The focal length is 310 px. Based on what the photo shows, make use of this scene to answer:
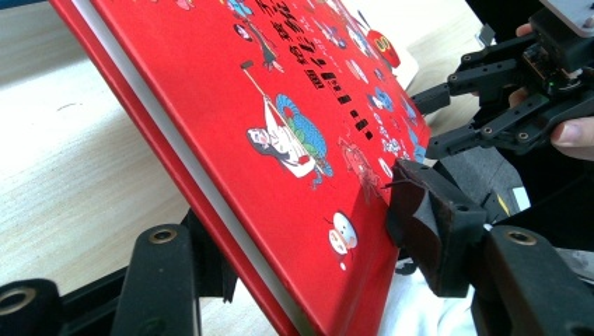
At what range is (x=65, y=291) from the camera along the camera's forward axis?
140 mm

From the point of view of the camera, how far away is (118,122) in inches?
6.82

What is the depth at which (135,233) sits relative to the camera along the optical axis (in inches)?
6.31

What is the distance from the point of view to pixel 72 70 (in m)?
0.17

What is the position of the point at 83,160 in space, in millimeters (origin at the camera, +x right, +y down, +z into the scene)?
(-113, -4, 160)

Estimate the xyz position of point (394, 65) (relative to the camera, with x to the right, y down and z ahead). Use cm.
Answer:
(9.4, -9.9, 29.2)

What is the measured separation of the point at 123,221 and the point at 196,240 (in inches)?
4.24

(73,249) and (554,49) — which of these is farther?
(554,49)

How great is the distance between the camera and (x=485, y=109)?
28.2 cm

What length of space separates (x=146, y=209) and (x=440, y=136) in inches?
8.53

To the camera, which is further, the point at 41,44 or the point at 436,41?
the point at 436,41

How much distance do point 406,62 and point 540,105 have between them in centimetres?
12.7

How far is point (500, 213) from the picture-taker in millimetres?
1244

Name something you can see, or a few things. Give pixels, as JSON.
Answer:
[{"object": "book", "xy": [294, 140]}]

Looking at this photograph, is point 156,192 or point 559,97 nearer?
point 156,192

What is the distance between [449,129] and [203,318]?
0.941 feet

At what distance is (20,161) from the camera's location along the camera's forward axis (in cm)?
14.7

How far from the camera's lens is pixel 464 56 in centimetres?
26.5
